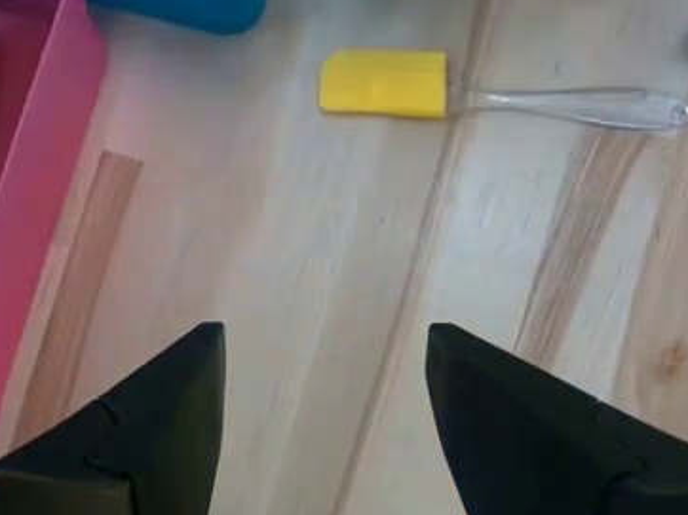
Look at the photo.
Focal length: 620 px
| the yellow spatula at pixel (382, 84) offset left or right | 0.042 meters right. |
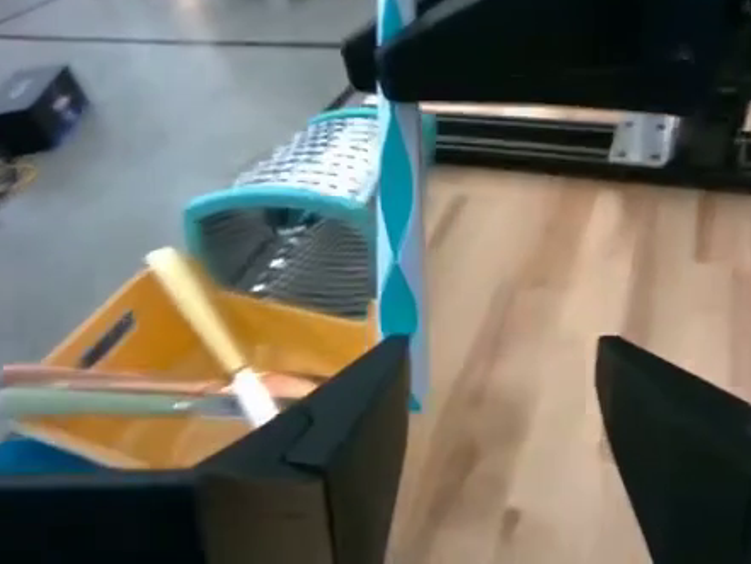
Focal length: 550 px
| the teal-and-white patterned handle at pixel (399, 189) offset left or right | 0.022 meters left. |
